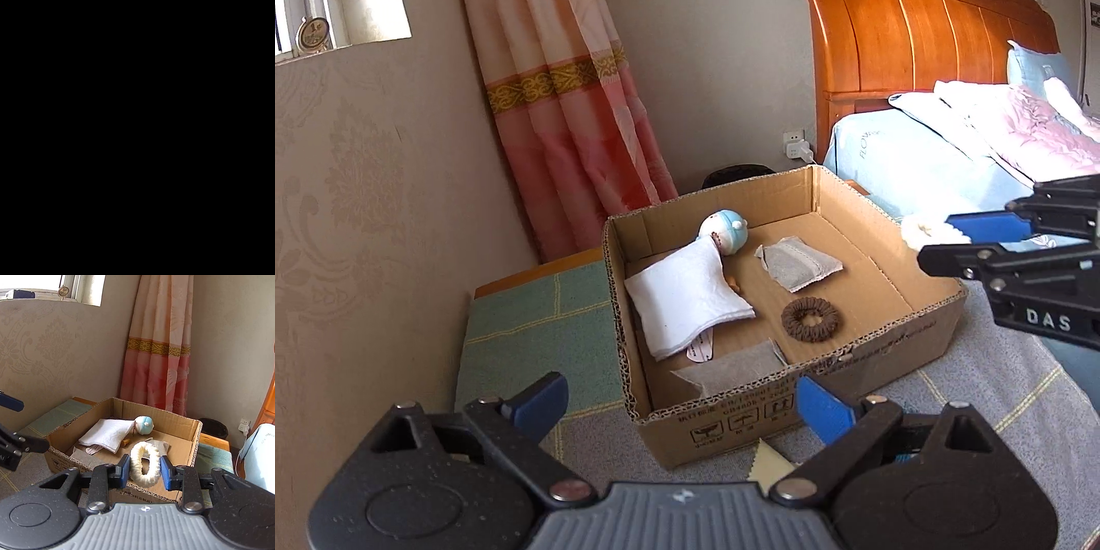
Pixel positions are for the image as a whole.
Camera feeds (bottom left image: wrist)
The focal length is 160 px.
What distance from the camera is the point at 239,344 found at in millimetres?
893

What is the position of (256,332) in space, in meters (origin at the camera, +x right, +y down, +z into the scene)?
(0.802, -0.564, 0.798)

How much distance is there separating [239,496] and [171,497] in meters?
0.21

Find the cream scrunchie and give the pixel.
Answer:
(145, 464)

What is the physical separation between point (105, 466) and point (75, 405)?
0.47m

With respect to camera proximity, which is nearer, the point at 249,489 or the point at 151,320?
the point at 249,489

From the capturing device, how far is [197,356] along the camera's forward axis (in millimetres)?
1056

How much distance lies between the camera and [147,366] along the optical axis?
826mm

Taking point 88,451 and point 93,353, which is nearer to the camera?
point 88,451

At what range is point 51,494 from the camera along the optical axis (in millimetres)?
62

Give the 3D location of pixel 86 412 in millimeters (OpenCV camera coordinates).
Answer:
(-117, 0, 362)

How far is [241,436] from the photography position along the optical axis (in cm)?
111.5

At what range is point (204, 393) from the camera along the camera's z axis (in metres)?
1.13

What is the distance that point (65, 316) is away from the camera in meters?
0.42

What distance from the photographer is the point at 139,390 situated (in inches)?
34.37

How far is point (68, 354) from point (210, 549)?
23.18 inches

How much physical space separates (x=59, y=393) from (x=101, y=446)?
305 millimetres

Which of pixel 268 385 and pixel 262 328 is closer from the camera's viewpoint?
pixel 262 328
